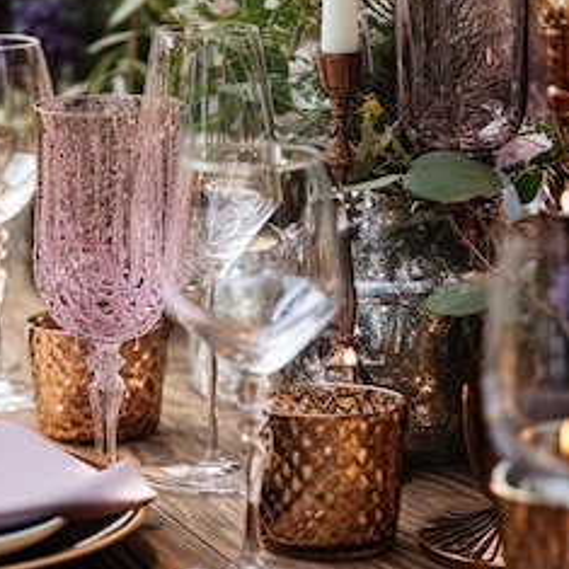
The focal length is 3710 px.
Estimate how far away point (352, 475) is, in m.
1.692
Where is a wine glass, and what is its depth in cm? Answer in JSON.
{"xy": [250, 313], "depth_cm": 161.3}
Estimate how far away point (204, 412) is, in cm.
199.5
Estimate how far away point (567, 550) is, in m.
1.479
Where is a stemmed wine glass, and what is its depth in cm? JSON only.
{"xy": [240, 119], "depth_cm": 171.4}
